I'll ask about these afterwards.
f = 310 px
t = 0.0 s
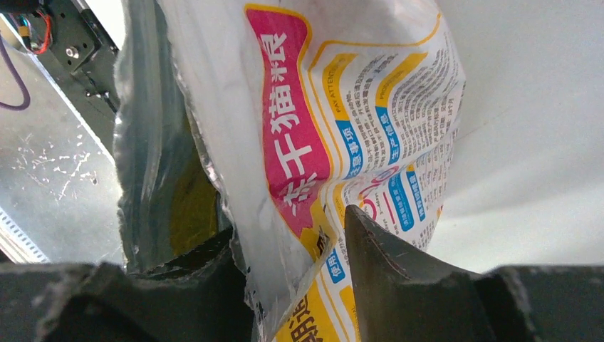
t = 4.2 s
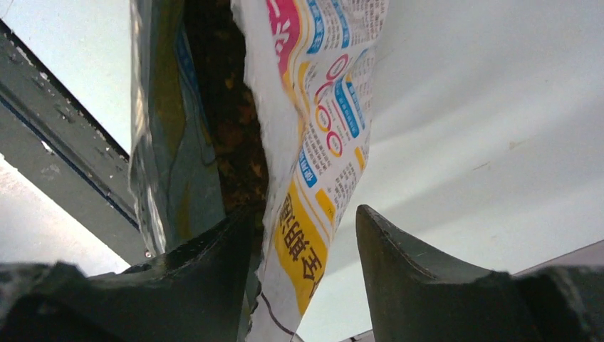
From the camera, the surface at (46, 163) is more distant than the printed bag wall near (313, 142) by 0.189 meters.
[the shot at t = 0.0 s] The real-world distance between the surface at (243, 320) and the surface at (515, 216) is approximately 0.344 meters.
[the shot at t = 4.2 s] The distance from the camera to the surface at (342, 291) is 0.524 meters.
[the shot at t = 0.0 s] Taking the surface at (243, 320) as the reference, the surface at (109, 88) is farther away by 0.306 meters.
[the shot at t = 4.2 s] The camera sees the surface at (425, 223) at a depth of 0.463 meters.
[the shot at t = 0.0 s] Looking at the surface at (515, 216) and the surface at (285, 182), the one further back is the surface at (515, 216).
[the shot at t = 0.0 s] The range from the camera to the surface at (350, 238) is 0.127 meters.
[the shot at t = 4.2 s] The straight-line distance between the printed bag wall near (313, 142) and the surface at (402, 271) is 0.115 meters.
